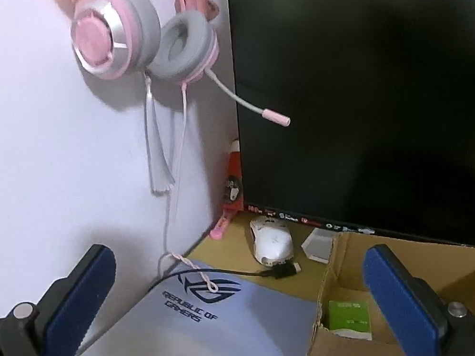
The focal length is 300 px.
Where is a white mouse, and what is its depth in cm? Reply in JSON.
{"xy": [271, 237], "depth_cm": 44.2}
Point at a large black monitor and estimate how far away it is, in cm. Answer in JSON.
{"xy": [446, 76], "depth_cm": 22.0}
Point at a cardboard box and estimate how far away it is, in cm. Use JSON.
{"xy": [470, 276], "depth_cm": 27.9}
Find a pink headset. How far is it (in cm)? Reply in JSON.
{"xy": [118, 33], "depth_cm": 22.3}
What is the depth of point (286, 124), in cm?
28.6
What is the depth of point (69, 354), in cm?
6.1
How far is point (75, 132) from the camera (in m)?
0.289
